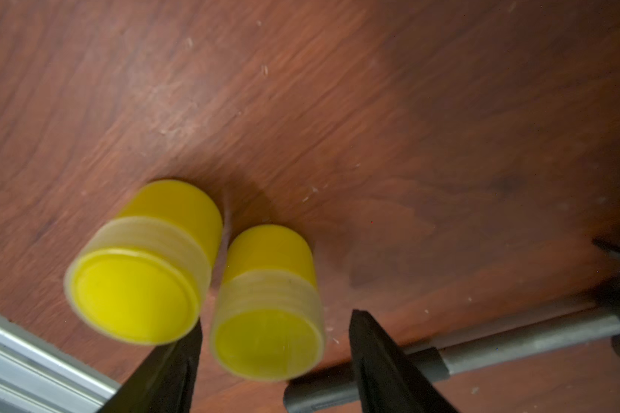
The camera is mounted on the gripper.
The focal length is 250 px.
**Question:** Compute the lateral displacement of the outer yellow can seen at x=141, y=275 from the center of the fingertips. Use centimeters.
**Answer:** 3.5 centimeters left

